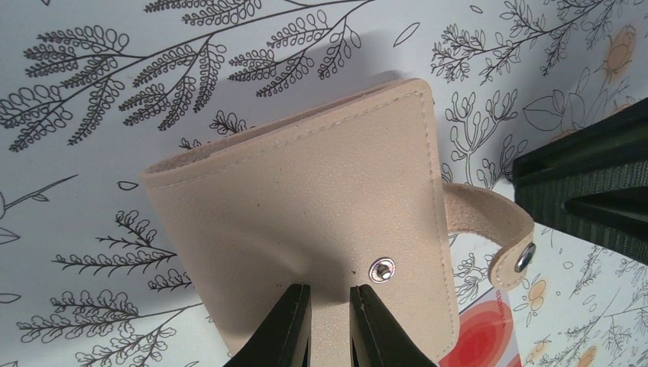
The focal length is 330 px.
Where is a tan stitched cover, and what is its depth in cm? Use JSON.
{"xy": [304, 198], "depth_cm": 8.3}
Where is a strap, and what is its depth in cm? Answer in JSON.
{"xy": [482, 213], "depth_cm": 10.7}
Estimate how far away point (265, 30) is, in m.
0.083
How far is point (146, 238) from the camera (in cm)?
8.6
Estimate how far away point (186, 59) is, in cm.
7.8
